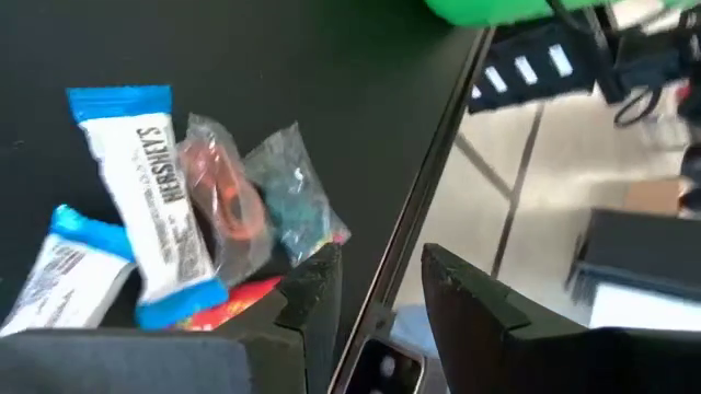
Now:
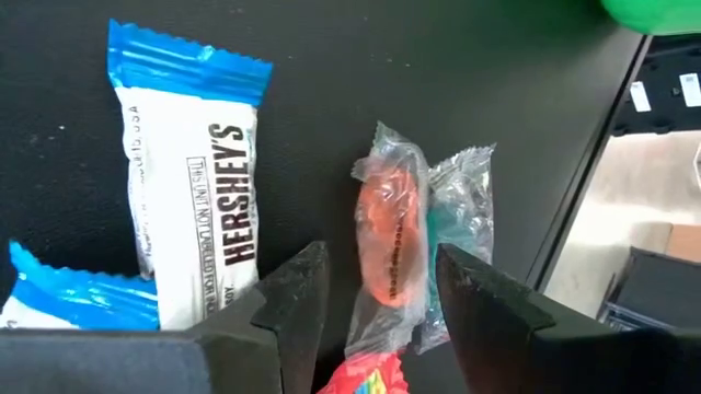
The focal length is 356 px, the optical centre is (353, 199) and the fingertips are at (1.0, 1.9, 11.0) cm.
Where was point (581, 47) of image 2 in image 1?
[423, 46]
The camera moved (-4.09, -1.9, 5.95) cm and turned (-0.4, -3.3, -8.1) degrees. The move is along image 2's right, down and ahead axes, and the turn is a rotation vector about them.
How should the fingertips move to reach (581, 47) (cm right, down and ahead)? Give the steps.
Same point in image 1: (423, 46)
Lens distortion: small
With the camera's turn undone = (423, 46) rotated by (0.4, 3.3, 8.1) degrees = (466, 54)
Disparity in x = 466 - 581 = -115 px
Pixels from centre = 466 - 353 = 113 px
Depth = (focal length · move right - pixels from centre · move ahead) / disparity = (356 · (-4.09) - 113 · 5.95) / (-115) = (-1456.04 - 672.35) / (-115) = -2128.39 / (-115) = 18.5 cm
Right of the camera ≈ 12.0 cm
Down from the camera ≈ -8.0 cm
From the fingertips = (right, down, depth) - fingertips = (12.0, -8.0, 18.5) - (1.0, 1.9, 11.0) = (11.0, -9.9, 7.5) cm
Between the fingers? no
